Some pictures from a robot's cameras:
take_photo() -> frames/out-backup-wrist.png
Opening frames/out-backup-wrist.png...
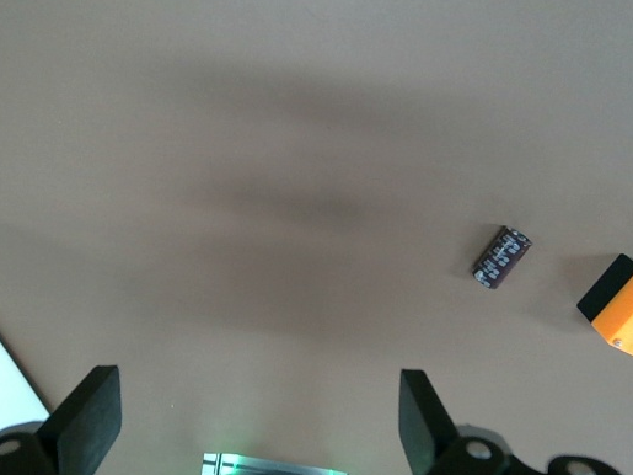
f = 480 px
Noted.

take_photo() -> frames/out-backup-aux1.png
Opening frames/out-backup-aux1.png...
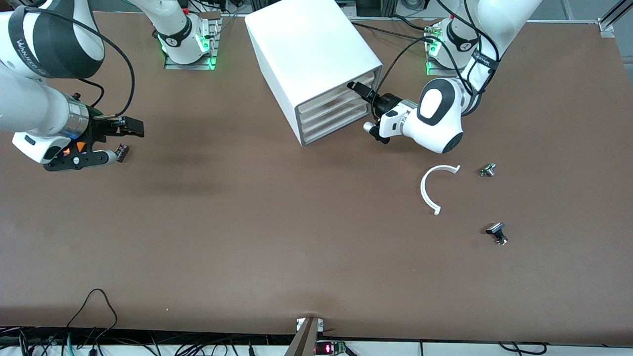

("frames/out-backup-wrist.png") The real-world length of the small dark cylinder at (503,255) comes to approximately 6.3 cm.
